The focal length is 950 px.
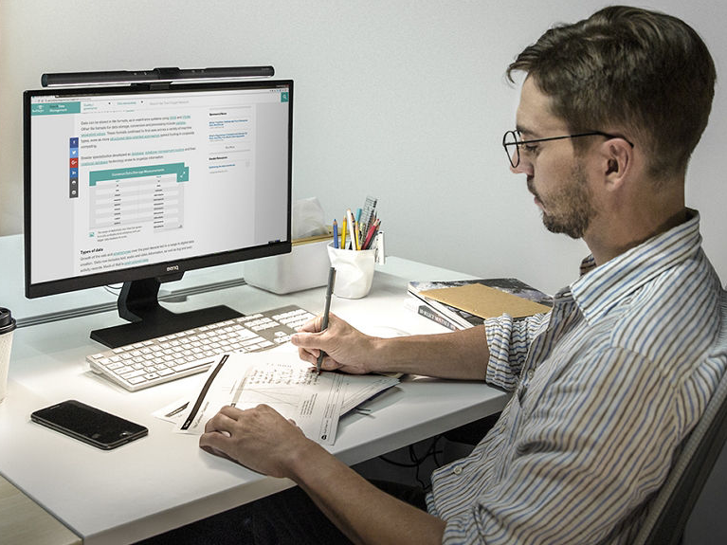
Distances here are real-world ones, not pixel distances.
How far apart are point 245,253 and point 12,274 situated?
0.60 meters

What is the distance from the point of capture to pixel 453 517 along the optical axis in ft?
3.87

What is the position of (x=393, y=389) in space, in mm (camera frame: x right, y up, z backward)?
(48, -187, -1529)

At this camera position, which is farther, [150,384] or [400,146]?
[400,146]

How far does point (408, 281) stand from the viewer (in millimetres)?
2177

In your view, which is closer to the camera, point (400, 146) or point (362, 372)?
point (362, 372)

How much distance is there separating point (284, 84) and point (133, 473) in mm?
930

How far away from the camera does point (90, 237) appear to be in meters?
1.60

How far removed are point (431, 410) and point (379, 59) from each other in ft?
4.63

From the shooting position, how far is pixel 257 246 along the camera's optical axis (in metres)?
1.90

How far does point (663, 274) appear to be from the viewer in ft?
3.80

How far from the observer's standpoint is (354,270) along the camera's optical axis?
1996 millimetres

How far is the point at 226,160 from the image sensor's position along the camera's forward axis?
1780mm

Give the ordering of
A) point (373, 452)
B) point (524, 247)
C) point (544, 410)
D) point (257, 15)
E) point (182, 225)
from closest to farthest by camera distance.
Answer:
1. point (544, 410)
2. point (373, 452)
3. point (182, 225)
4. point (524, 247)
5. point (257, 15)

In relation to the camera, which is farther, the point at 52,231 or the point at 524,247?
the point at 524,247

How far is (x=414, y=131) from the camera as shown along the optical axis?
256cm

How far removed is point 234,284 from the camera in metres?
2.08

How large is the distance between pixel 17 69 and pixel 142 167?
2640mm

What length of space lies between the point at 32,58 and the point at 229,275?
2.23 meters

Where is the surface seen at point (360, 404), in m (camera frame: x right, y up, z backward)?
(0.00, -0.20, -1.44)

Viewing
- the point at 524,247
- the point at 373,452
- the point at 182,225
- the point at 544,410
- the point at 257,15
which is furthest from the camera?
the point at 257,15

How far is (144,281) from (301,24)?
4.25 ft

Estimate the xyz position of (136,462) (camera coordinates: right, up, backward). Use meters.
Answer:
(-0.29, -0.24, -1.21)
